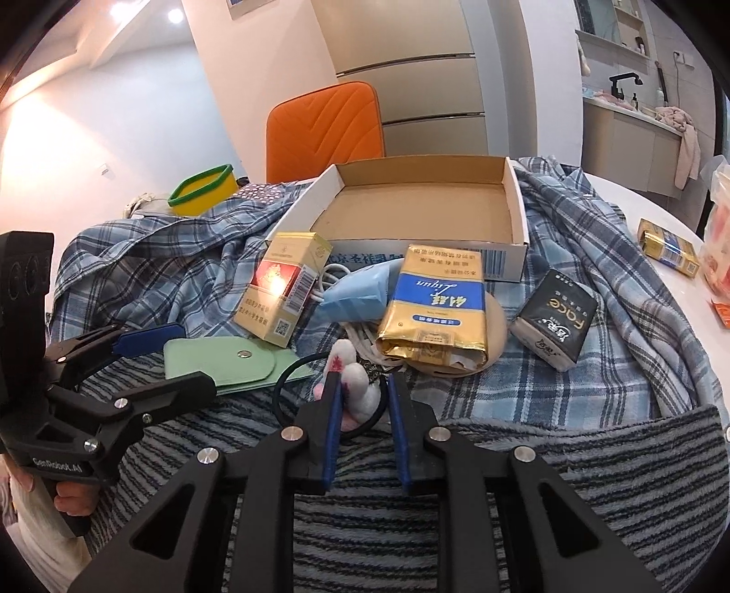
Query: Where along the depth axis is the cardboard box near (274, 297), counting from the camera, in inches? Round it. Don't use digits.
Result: Eight inches.
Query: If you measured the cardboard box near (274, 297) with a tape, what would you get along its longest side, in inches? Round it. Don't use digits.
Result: Three inches.
